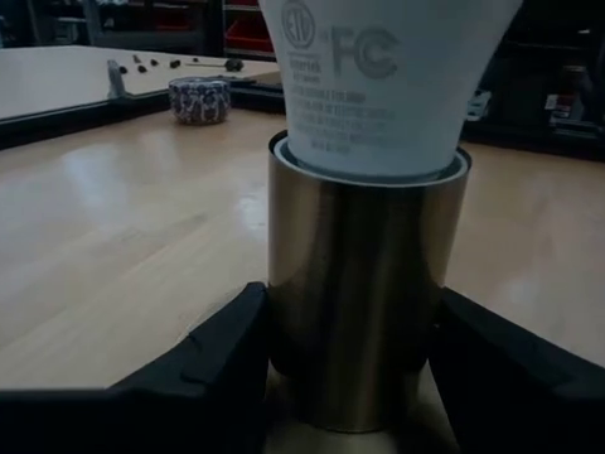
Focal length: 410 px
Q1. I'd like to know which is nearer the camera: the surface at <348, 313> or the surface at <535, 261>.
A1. surface at <348, 313>

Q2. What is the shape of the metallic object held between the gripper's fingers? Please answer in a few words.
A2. A cylinder

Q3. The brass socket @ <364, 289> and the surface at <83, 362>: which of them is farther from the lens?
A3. surface at <83, 362>

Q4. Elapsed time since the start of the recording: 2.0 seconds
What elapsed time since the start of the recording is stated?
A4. The stated elapsed time is 2.0 seconds.

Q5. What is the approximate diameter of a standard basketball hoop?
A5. A standard basketball hoop has an inner diameter of about 18 inches, or roughly 46 centimetres.

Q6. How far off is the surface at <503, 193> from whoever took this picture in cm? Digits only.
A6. 27.2

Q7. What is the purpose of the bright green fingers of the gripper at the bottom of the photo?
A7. The gripper's fingers are black, not bright green, and they are holding the metallic object.

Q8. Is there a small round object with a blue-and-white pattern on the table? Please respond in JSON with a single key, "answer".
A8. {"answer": "yes"}

